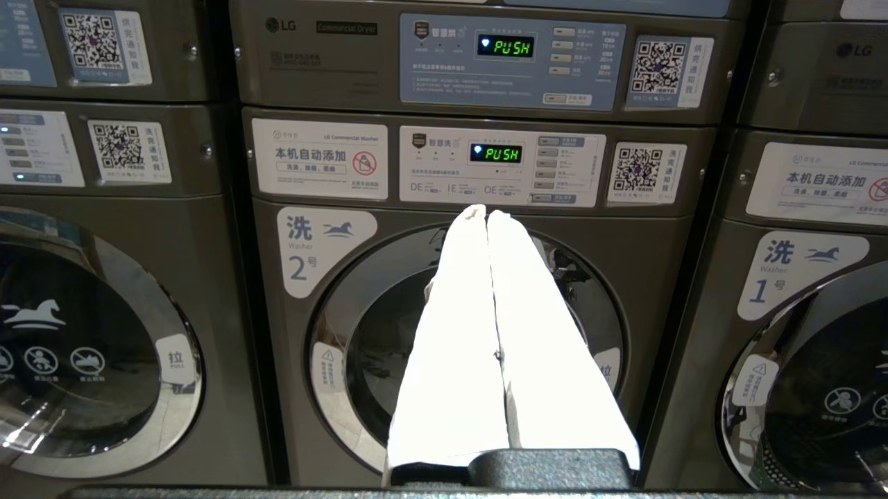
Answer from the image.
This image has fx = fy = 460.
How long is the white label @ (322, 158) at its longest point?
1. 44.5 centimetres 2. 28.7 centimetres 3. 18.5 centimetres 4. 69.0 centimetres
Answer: 3
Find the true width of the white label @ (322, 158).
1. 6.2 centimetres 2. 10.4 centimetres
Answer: 2
